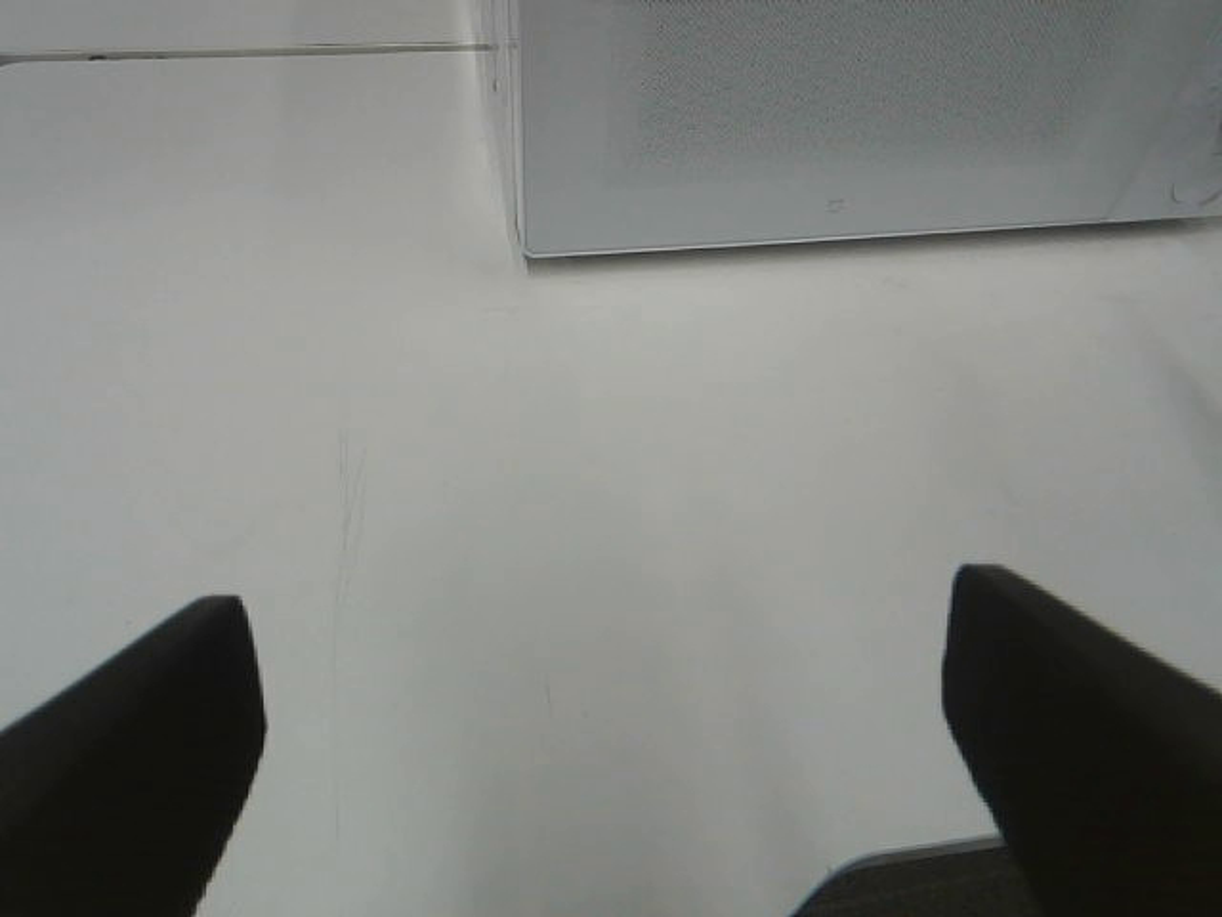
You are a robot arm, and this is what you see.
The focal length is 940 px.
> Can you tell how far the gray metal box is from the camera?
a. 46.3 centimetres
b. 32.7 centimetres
a.
